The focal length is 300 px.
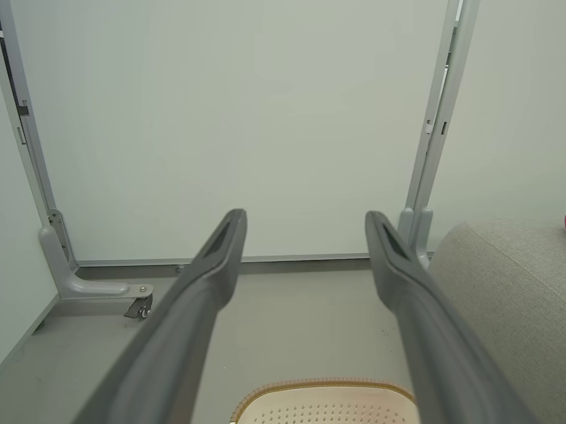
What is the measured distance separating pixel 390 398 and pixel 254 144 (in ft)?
1.98

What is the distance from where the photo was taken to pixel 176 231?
83.2 cm

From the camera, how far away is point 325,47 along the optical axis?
2.211ft

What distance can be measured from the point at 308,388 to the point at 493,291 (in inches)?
13.69

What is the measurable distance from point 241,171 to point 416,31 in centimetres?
54.8

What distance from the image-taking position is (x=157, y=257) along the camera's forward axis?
863 millimetres

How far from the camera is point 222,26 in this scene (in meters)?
0.64

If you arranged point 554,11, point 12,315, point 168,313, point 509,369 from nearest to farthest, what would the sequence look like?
point 168,313
point 509,369
point 12,315
point 554,11

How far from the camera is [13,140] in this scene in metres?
0.56

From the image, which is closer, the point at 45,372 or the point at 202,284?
the point at 202,284

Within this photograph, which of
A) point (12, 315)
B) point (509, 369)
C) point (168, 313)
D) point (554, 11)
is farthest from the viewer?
point (554, 11)

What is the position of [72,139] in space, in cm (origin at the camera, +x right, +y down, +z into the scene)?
(-49.0, -17.1, 69.9)

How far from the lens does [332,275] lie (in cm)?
95.1

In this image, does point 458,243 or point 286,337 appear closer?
point 458,243

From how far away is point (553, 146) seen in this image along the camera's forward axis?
83.7 centimetres

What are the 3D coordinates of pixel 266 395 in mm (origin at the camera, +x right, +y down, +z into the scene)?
(-24, 280, 456)

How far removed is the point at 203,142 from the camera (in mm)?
737

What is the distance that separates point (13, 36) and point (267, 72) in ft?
1.74

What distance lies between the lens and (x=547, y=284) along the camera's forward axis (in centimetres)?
42.2

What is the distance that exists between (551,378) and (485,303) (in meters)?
0.14

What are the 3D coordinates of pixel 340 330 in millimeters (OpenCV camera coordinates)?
(148, 302, 758)

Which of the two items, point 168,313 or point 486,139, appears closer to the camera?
point 168,313

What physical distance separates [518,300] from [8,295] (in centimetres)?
89.6
